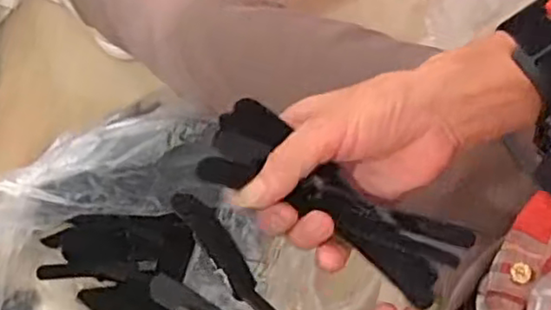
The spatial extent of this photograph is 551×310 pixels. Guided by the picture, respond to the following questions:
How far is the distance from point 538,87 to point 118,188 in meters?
0.452

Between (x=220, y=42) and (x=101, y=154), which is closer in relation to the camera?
(x=220, y=42)

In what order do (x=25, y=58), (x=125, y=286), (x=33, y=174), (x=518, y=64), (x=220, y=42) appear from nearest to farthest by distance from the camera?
(x=518, y=64) → (x=220, y=42) → (x=33, y=174) → (x=125, y=286) → (x=25, y=58)

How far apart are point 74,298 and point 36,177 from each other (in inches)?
7.41

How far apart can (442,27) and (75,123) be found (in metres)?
0.506

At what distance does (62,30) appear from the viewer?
913 millimetres

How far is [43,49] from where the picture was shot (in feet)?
2.959

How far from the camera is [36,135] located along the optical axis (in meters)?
0.881

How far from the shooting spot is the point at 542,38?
0.336 meters

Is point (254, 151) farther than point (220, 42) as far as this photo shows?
No

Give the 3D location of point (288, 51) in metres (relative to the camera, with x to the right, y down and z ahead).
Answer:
(0.010, -0.079, 0.500)

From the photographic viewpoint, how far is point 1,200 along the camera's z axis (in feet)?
2.105

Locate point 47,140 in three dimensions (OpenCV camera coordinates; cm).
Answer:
(-30.8, -2.0, 88.6)

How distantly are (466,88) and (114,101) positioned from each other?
2.251 feet

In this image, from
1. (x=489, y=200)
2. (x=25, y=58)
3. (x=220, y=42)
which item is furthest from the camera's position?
(x=25, y=58)

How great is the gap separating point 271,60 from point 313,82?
37mm

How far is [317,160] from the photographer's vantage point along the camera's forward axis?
319mm

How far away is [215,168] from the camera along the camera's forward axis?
0.344 meters

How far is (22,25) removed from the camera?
88.9 cm

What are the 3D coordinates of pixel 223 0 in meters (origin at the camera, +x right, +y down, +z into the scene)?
(-0.040, -0.119, 0.501)

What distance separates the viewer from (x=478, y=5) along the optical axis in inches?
34.74

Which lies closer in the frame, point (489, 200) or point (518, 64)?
point (518, 64)

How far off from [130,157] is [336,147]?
0.370 m
